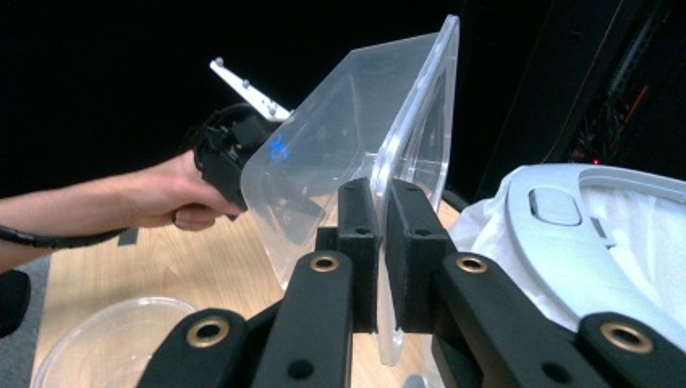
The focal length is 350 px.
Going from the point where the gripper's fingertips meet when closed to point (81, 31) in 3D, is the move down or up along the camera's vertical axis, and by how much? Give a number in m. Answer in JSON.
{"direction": "up", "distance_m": 0.436}

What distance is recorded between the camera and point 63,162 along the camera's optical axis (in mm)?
1051

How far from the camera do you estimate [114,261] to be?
0.441 meters

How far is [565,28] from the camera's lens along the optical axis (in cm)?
117.5

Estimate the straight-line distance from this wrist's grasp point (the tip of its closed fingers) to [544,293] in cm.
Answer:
8.1

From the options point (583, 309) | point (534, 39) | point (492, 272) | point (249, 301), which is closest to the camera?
point (492, 272)

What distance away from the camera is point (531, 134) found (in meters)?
1.360

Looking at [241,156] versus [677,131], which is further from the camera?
[677,131]

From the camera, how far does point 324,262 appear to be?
7.4 centimetres

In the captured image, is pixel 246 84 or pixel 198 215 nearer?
pixel 246 84

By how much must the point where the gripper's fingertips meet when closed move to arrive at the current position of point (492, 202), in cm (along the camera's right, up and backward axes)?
(8.7, 0.3, -11.0)

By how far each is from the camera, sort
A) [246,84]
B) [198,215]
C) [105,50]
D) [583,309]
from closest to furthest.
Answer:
[583,309], [246,84], [198,215], [105,50]

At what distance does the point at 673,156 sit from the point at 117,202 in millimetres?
1923

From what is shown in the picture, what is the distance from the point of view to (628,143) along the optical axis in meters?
1.706

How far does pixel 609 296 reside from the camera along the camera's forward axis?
12.8cm

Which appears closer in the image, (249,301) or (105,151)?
(249,301)

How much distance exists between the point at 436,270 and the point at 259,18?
1206 mm

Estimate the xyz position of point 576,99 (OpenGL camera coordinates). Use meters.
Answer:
(0.821, 0.334, -1.216)

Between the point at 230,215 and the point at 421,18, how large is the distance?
1.285 meters

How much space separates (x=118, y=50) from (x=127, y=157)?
0.331 metres

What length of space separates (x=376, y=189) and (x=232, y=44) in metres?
1.160

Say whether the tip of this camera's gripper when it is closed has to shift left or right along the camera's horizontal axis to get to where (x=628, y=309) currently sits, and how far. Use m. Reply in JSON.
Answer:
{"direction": "right", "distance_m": 0.093}

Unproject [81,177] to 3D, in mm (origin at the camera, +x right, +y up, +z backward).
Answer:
(-815, 56, -1092)

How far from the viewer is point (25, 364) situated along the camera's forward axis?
2.930 feet

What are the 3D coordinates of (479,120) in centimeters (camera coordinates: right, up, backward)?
(57.9, 31.3, -146.8)

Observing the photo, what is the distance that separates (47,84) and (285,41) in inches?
26.88

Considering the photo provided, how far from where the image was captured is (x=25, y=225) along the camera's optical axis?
0.312 m
